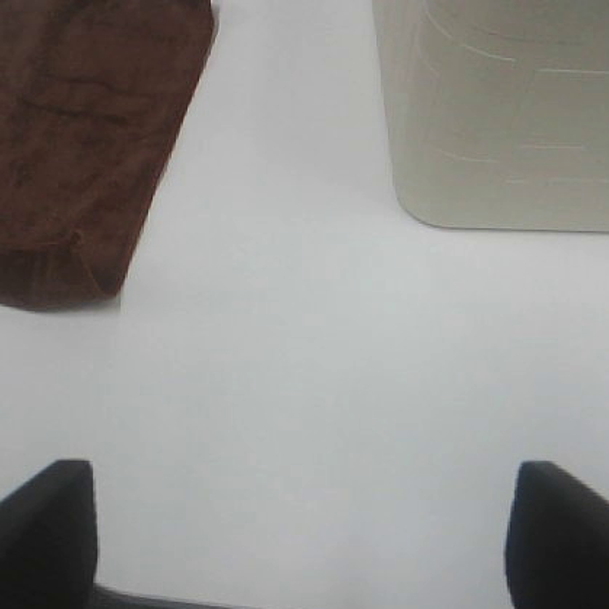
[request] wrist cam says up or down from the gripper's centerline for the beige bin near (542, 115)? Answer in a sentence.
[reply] I'd say up.
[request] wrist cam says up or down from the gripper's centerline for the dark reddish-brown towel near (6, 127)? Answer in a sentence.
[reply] I'd say up.
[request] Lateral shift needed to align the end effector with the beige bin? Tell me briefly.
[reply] Estimate: 12.2 centimeters to the right.
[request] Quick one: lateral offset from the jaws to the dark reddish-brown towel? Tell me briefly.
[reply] 18.3 centimeters to the left or so.
